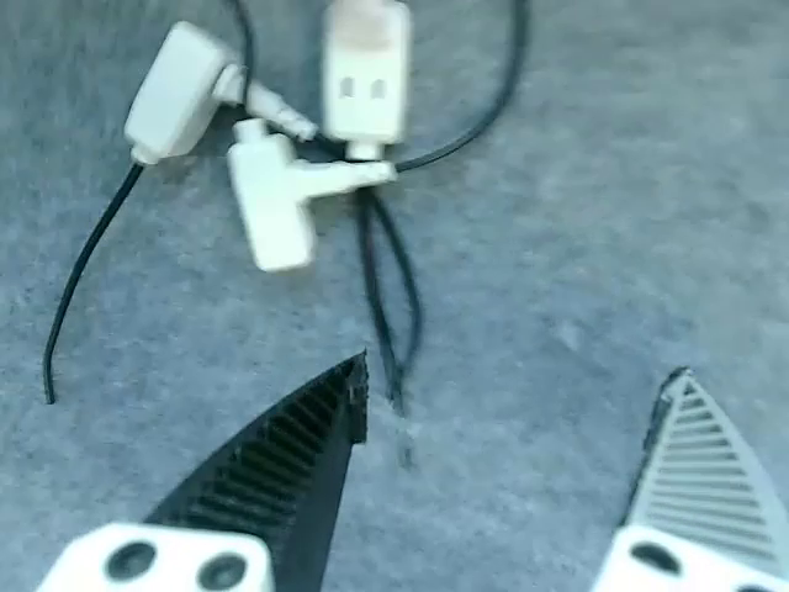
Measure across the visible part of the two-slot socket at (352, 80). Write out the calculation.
Actual size ≈ 3.3 cm
Endpoints: (322, 80), (408, 80)
Size in the image = 408 - 322 = 86 px
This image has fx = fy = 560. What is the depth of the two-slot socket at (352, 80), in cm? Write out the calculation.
Depth = focal length × actual size / size in the image = 560 × 3.3 / 86 = 21.5 cm
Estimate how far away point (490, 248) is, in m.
0.24
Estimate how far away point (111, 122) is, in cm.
25.3
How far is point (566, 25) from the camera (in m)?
0.23
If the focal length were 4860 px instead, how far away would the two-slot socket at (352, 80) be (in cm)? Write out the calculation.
Depth = focal length × actual size / size in the image = 4860 × 3.3 / 86 = 186.5 cm
